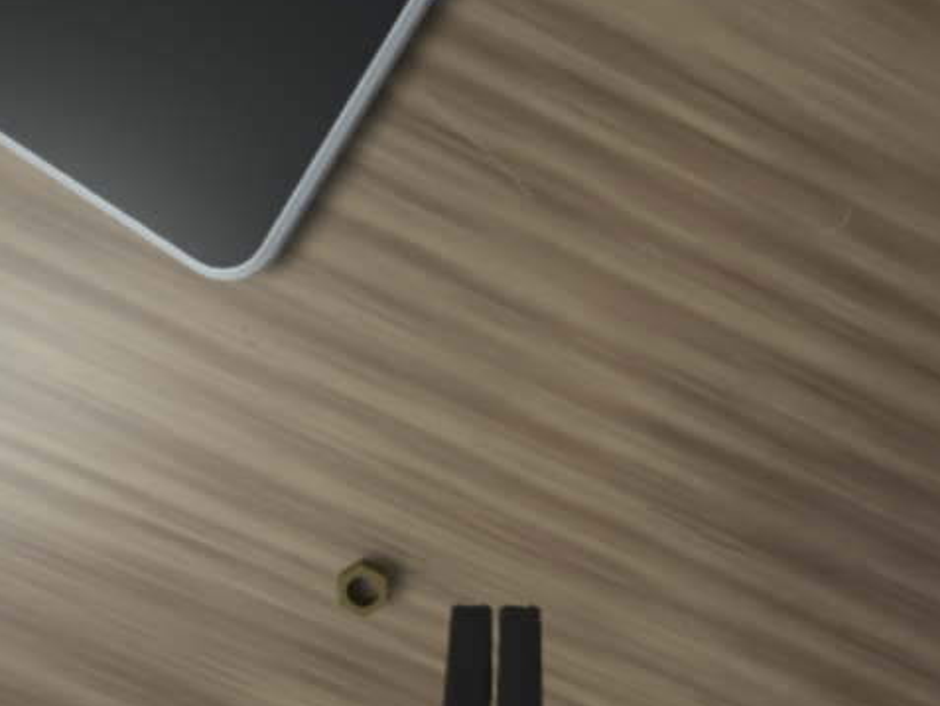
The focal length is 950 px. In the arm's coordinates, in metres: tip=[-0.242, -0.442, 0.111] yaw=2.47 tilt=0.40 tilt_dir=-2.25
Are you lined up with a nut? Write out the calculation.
Nut: pixel (355, 600)
Spot straight below the gripper: (501, 495)
Gap right in the image ≈ -0.029 m
Gap up in the image ≈ -0.022 m
Image right, in the arm's axes = (cos(yaw), sin(yaw)) = (cos(2.47), sin(2.47)) = (-0.783, 0.622)
Image up, in the arm's axes = (-sin(yaw), cos(yaw)) = (-0.622, -0.783)
Move = gap right × image right + gap up × image up = -0.029 × (-0.783, 0.622) + (-0.022) × (-0.622, -0.783) = (0.036, -0.001) m
New position = tip + move = (-0.242, -0.442) + (0.036, -0.001) = (-0.206, -0.443) m
Distance to move = √(0.036² + (-0.001)²) = 0.036 m
Lined up (within 0.02 m)? 0.036 ≥ 0.02, so no
